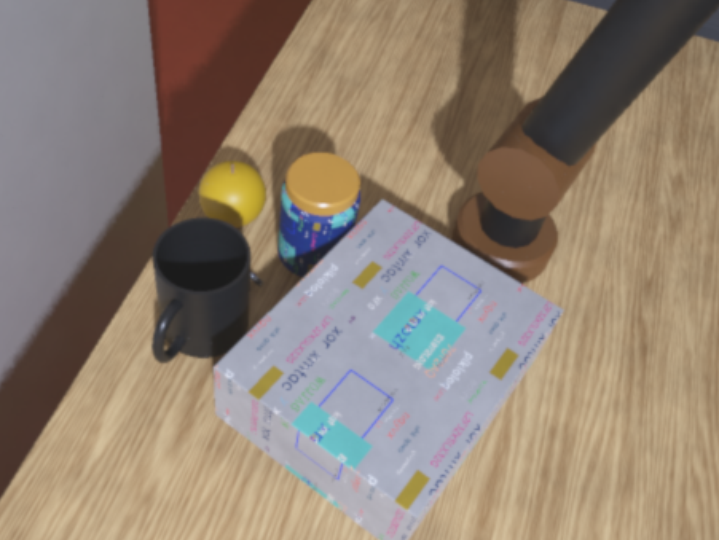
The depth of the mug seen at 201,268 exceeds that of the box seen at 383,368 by 9.6 centimetres.
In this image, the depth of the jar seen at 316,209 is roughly 68.6 centimetres.
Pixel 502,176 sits 70.1 centimetres from the camera.
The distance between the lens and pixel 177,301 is 63.5 centimetres.
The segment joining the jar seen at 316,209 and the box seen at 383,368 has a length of 15.1 centimetres.
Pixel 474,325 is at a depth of 66.2 centimetres.
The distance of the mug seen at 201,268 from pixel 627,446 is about 39.9 centimetres.
